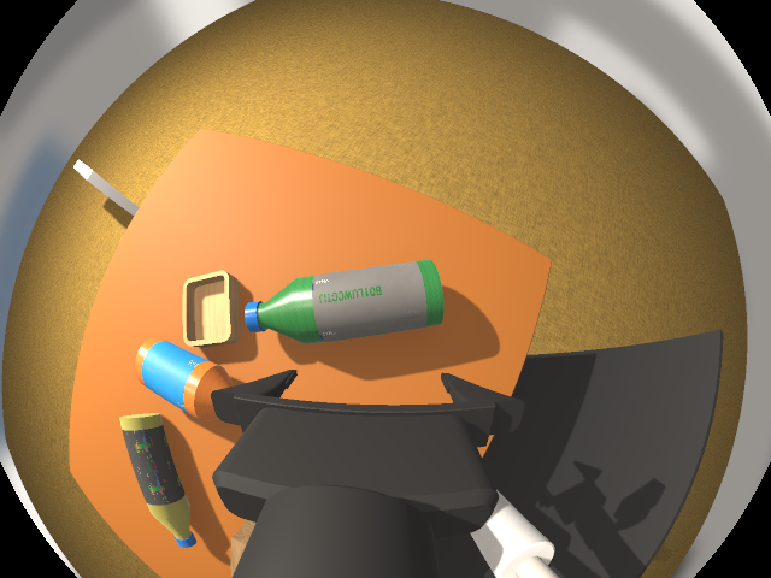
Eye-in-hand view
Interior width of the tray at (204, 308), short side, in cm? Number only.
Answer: 6.0
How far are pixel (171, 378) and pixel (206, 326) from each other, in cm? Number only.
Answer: 8.3
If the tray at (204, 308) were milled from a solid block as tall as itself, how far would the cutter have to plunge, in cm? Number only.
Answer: 1.8
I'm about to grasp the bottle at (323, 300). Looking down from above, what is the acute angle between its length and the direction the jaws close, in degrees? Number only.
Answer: 9
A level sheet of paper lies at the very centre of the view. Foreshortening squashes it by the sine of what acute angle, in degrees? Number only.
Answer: 75
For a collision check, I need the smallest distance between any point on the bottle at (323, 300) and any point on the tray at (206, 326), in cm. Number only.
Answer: 3.1
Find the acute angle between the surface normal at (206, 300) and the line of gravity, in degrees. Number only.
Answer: 0
